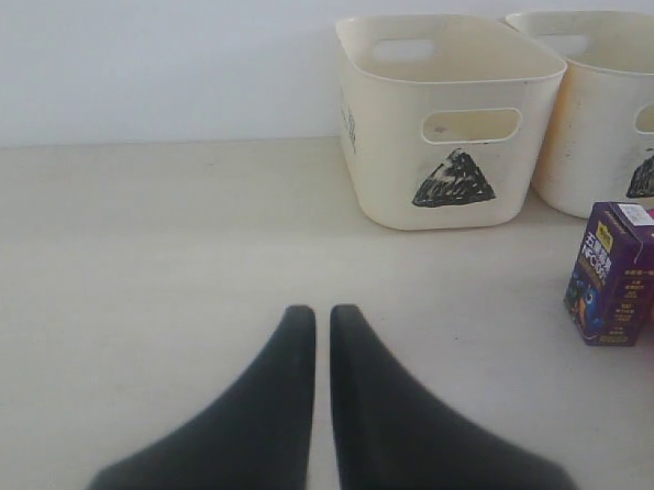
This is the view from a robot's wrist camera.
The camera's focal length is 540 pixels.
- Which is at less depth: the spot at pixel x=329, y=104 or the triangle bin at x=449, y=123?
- the triangle bin at x=449, y=123
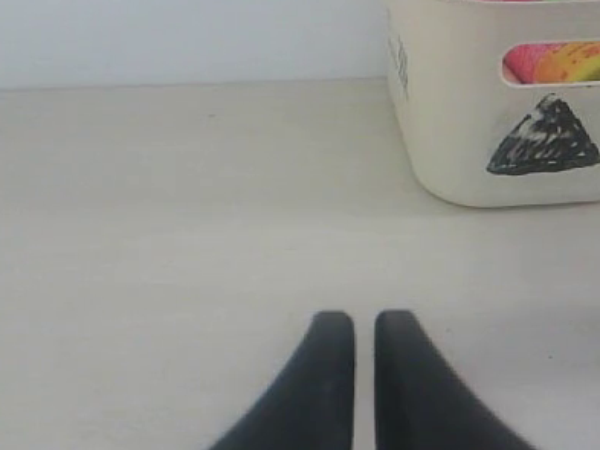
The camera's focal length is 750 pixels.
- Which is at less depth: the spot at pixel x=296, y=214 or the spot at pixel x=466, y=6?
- the spot at pixel x=466, y=6
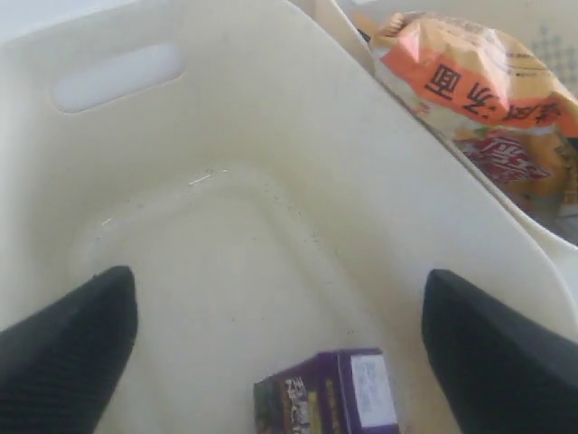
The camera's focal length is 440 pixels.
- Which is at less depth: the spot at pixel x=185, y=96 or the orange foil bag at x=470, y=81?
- the orange foil bag at x=470, y=81
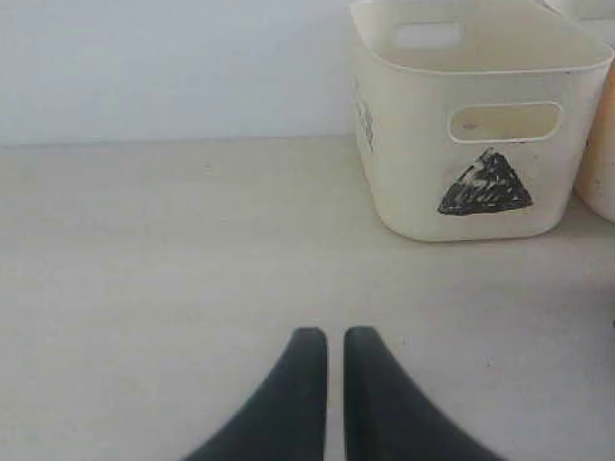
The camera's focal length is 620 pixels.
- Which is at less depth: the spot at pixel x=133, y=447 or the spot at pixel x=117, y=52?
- the spot at pixel x=133, y=447
